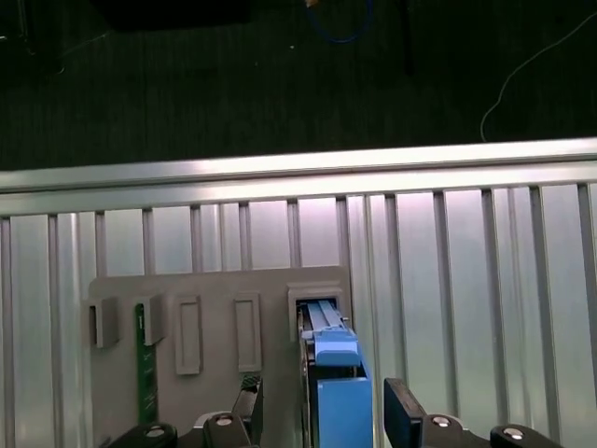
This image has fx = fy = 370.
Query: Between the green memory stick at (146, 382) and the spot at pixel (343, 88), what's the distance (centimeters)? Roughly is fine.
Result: Looks like 101cm.
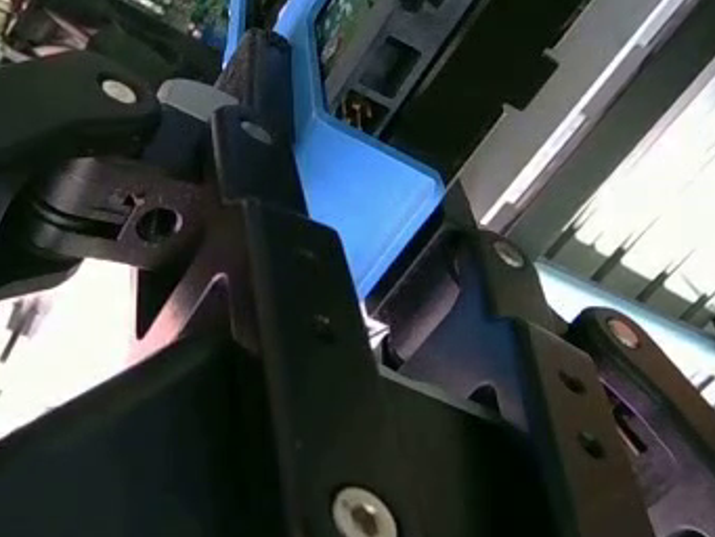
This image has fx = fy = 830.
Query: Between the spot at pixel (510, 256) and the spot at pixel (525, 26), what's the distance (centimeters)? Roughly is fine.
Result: Looks like 4cm.
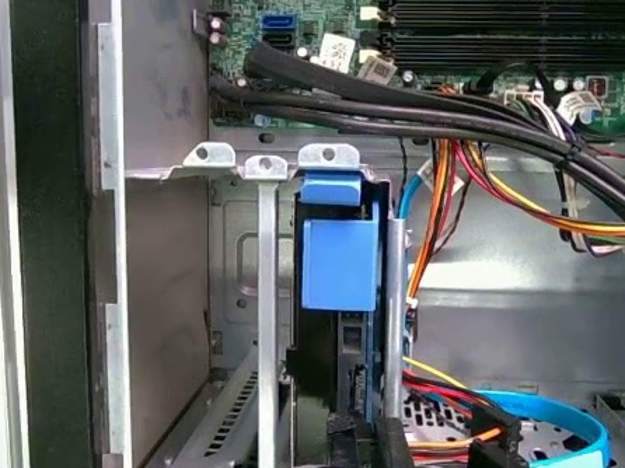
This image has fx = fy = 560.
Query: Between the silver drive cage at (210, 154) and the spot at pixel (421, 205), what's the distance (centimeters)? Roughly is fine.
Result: Looks like 17cm.
